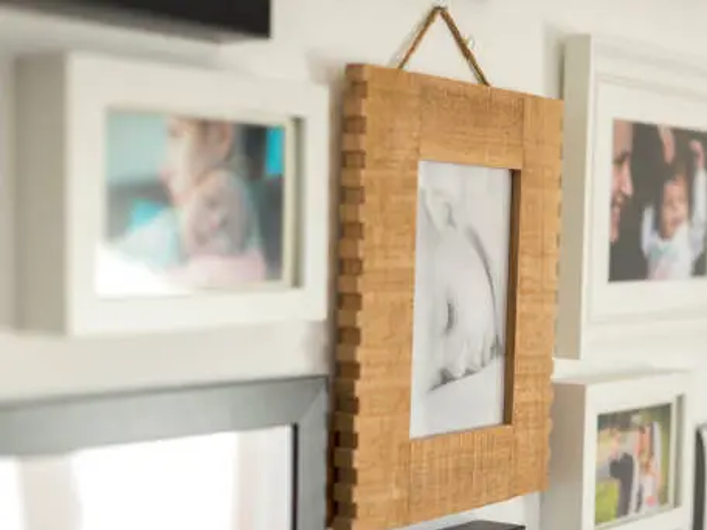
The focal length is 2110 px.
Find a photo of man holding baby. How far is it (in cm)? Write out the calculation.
Pixel: (659, 202)
Edges: (658, 279), (661, 126)
Apparent size = sqrt((661 - 658)^2 + (279 - 126)^2) = 153 px
Actual size: about 11.1 cm
Depth = focal length * actual size / apparent size = 2110 * 11.1 / 153 = 153.1 cm
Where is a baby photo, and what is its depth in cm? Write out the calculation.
Pixel: (459, 298)
Edges: (453, 431), (465, 168)
Apparent size = sqrt((465 - 453)^2 + (431 - 168)^2) = 263 px
Actual size: about 16.5 cm
Depth = focal length * actual size / apparent size = 2110 * 16.5 / 263 = 132.4 cm
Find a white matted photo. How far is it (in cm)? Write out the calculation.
Pixel: (653, 197)
Edges: (650, 337), (653, 48)
Apparent size = sqrt((653 - 650)^2 + (337 - 48)^2) = 289 px
Actual size: about 20.6 cm
Depth = focal length * actual size / apparent size = 2110 * 20.6 / 289 = 150.4 cm
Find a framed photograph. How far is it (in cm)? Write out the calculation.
Pixel: (441, 298)
Edges: (431, 516), (455, 84)
Apparent size = sqrt((455 - 431)^2 + (516 - 84)^2) = 433 px
Actual size: about 26.7 cm
Depth = focal length * actual size / apparent size = 2110 * 26.7 / 433 = 130.1 cm
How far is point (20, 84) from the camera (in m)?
1.071
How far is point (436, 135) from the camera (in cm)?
128.2
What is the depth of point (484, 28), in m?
1.366
